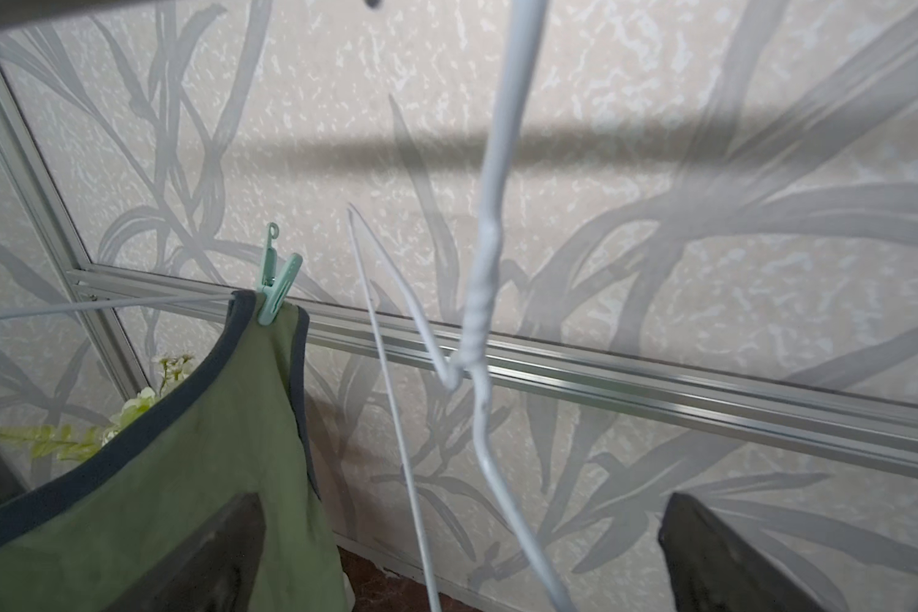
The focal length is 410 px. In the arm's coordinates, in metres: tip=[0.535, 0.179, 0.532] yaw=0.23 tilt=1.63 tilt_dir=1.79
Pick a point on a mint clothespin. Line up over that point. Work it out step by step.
Mint clothespin: pixel (274, 285)
Going straight down, the gripper lands at: (462, 510)
Offset right in the picture ≈ -0.154 m
Offset up in the picture ≈ 0.229 m
Picture right, in the arm's axes = (cos(yaw), sin(yaw)) = (cos(0.23), sin(0.23)) = (0.974, 0.228)
Picture up, in the arm's axes = (-sin(yaw), cos(yaw)) = (-0.228, 0.974)
Move = offset right · picture right + offset up · picture up = -0.154 · (0.974, 0.228) + 0.229 · (-0.228, 0.974) = (-0.202, 0.188) m
Goal = tip + move = (0.535, 0.179) + (-0.202, 0.188) = (0.333, 0.367) m
Distance to move = √((-0.202)² + 0.188²) = 0.276 m
Already lined up (within 0.02 m)? 0.276 ≥ 0.02, so no
